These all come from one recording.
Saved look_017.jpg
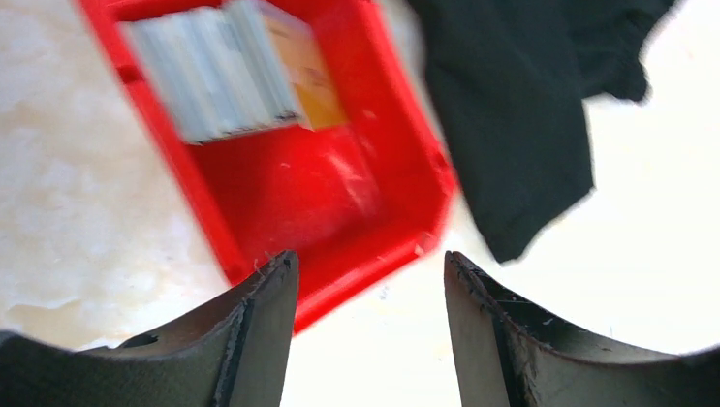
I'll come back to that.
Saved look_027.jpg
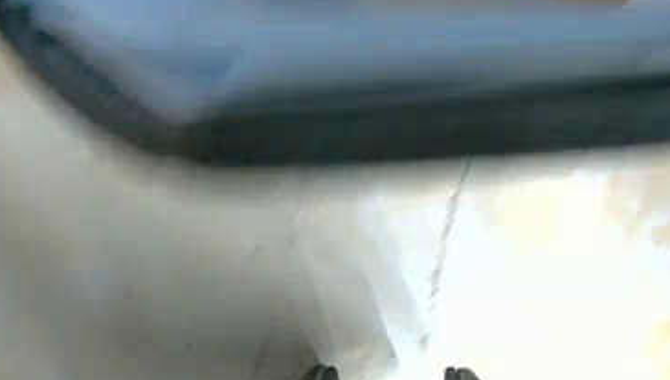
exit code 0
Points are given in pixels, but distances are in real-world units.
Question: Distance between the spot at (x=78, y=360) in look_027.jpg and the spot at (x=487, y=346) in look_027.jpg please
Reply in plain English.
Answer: Taking depth into account, the spot at (x=78, y=360) in look_027.jpg and the spot at (x=487, y=346) in look_027.jpg are 8.6 cm apart.

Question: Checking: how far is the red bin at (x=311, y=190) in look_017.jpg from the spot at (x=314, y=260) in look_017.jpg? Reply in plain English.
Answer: Measured point to point, the red bin at (x=311, y=190) in look_017.jpg and the spot at (x=314, y=260) in look_017.jpg are 4.5 cm apart.

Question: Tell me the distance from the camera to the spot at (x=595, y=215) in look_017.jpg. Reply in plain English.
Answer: The camera sees the spot at (x=595, y=215) in look_017.jpg at a depth of 35.5 cm.

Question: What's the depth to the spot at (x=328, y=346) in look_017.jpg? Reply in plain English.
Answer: Measured from the camera, the spot at (x=328, y=346) in look_017.jpg is 27.2 cm away.

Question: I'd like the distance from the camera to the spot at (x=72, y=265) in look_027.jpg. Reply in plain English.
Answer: The estimated depth of the spot at (x=72, y=265) in look_027.jpg from the camera is 12.5 cm.

